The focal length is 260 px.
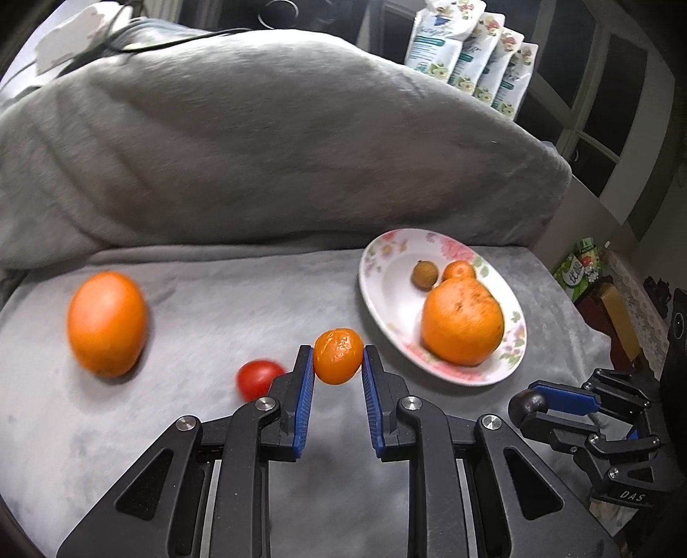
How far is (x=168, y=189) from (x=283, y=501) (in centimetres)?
23.1

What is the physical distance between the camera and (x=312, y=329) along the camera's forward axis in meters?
0.20

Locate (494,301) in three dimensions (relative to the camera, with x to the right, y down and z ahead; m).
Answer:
(0.121, 0.013, 0.179)

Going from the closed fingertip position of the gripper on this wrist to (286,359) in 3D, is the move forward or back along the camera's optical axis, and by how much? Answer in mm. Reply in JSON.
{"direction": "forward", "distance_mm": 48}

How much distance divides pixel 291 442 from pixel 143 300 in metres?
0.15

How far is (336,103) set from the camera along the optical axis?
0.513 feet

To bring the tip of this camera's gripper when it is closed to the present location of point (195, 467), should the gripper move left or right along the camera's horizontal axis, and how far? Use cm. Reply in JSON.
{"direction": "left", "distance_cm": 4.0}

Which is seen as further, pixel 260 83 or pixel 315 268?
pixel 315 268

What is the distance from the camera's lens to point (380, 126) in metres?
0.18

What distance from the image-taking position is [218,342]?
17.4cm

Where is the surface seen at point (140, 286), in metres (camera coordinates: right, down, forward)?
(-0.172, 0.001, 0.182)

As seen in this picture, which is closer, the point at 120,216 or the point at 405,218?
the point at 120,216

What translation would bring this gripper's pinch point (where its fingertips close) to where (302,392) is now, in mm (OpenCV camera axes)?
(-13, 3, -42)

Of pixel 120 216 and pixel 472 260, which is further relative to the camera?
pixel 472 260

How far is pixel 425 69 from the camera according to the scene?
1.000 feet

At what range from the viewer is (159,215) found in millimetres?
184

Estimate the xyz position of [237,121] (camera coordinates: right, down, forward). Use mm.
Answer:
(-69, -112, 145)

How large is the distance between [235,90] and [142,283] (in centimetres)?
17.3

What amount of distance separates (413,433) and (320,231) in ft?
0.71

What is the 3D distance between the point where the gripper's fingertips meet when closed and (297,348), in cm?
6.4

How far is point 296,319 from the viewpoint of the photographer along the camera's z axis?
0.20m

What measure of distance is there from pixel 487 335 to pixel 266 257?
20.1 cm

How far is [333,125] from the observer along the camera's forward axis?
16.9cm

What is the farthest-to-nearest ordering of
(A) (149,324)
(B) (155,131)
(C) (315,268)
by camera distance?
(C) (315,268) > (A) (149,324) > (B) (155,131)

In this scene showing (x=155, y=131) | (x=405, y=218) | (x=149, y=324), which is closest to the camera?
(x=155, y=131)

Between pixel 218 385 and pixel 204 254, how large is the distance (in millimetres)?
128

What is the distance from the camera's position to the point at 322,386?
0.562 feet
